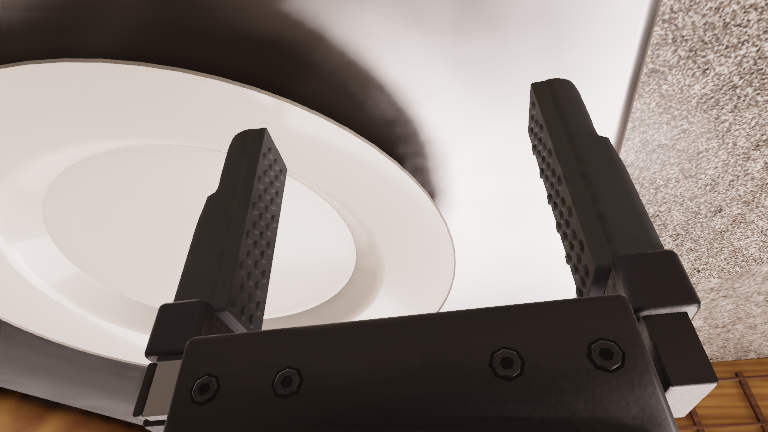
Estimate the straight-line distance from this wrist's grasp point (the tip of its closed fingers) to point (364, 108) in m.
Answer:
0.08

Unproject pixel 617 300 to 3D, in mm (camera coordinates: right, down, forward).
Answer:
(33, 12, 67)

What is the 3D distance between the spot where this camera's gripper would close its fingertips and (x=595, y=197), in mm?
56

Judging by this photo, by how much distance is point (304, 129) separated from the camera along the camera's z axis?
17.9 centimetres

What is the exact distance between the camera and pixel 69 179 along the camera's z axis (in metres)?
0.22

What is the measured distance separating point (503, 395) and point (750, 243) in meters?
2.35

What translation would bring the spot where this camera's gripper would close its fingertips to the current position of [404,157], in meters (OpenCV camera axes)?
(0.006, -0.004, 0.096)

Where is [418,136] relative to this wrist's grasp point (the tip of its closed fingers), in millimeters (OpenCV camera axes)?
(12, -12, 86)

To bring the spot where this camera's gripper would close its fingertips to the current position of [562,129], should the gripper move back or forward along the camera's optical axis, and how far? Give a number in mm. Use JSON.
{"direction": "back", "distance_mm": 24}

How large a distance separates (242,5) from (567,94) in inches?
4.60

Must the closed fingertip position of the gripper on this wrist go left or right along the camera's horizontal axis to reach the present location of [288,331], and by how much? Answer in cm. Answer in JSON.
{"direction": "left", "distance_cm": 1.9}

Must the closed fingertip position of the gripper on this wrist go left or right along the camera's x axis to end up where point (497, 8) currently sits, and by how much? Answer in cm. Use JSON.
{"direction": "right", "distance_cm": 3.6}

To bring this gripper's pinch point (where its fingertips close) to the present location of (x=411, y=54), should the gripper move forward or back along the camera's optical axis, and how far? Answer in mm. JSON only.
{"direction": "forward", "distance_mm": 53}

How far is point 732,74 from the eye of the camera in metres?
1.27

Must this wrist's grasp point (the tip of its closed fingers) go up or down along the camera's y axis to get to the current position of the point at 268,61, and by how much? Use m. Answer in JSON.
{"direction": "up", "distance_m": 0.036}

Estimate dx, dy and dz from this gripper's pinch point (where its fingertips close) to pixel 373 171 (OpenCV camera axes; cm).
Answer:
(-0.8, 0.5, 6.9)

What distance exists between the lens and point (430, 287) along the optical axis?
27.3 cm

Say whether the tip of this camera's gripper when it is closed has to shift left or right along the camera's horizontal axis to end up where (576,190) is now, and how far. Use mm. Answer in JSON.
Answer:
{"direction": "right", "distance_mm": 34}

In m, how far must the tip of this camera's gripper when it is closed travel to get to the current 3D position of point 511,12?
0.08

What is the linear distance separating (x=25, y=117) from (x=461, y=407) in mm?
192
